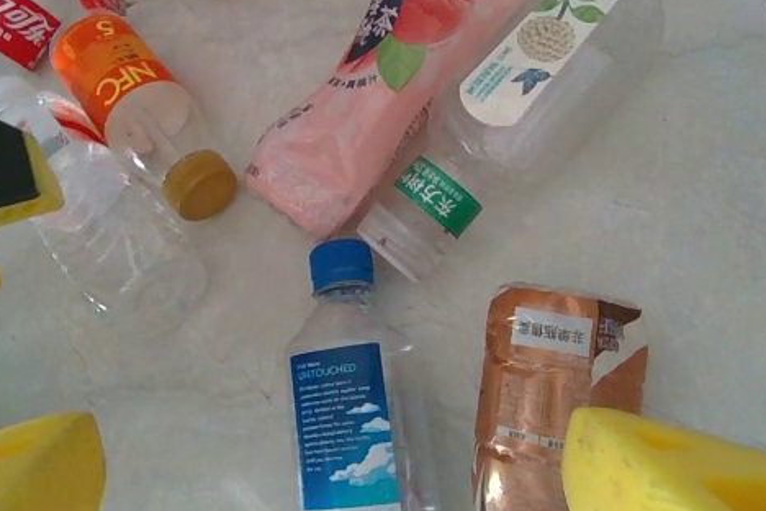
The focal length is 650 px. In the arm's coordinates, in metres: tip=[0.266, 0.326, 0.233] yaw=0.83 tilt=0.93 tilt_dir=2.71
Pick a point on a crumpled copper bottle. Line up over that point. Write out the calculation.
Crumpled copper bottle: at (550, 411)
Going straight down, the gripper lands at: (500, 465)
Offset right in the picture ≈ 0.020 m
Offset up in the picture ≈ 0.017 m
Picture right, in the arm's axes = (cos(yaw), sin(yaw)) = (cos(0.83), sin(0.83)) = (0.675, 0.738)
Picture up, in the arm's axes = (-sin(yaw), cos(yaw)) = (-0.738, 0.675)
Move = offset right × picture right + offset up × picture up = 0.020 × (0.675, 0.738) + 0.017 × (-0.738, 0.675) = (0.001, 0.026) m
Goal = tip + move = (0.266, 0.326) + (0.001, 0.026) = (0.267, 0.352) m
Distance to move = √(0.001² + 0.026²) = 0.026 m
Lined up before the move (within 0.02 m)? 0.026 ≥ 0.02, so no
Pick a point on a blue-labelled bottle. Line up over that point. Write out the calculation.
Blue-labelled bottle: at (346, 446)
Going straight down, the gripper lands at: (500, 465)
Offset right in the picture ≈ -0.059 m
Offset up in the picture ≈ 0.008 m
Picture right, in the arm's axes = (cos(yaw), sin(yaw)) = (cos(0.83), sin(0.83)) = (0.675, 0.738)
Picture up, in the arm's axes = (-sin(yaw), cos(yaw)) = (-0.738, 0.675)
Move = offset right × picture right + offset up × picture up = -0.059 × (0.675, 0.738) + 0.008 × (-0.738, 0.675) = (-0.046, -0.038) m
Goal = tip + move = (0.266, 0.326) + (-0.046, -0.038) = (0.220, 0.288) m
Distance to move = √((-0.046)² + (-0.038)²) = 0.060 m
Lined up before the move (within 0.02 m)? 0.060 ≥ 0.02, so no
